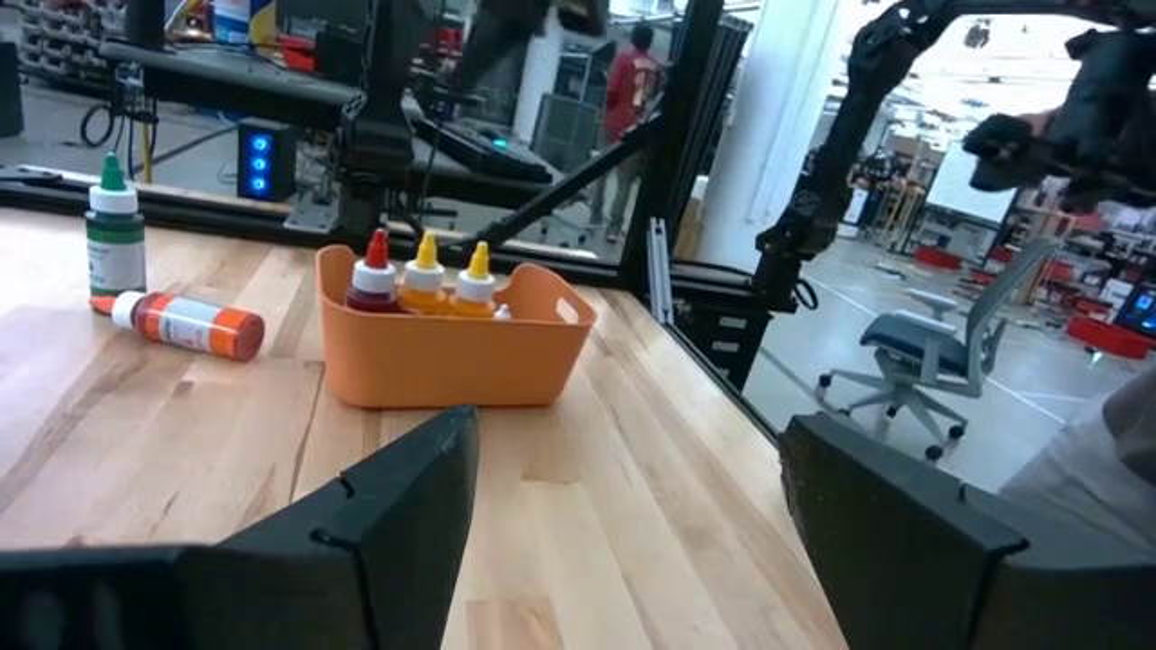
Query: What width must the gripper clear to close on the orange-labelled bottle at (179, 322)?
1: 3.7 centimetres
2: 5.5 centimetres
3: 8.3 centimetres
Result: 1
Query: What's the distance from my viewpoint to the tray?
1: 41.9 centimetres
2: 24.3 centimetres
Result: 1
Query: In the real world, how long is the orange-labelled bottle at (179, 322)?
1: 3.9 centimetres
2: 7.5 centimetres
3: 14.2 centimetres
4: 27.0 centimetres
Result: 3
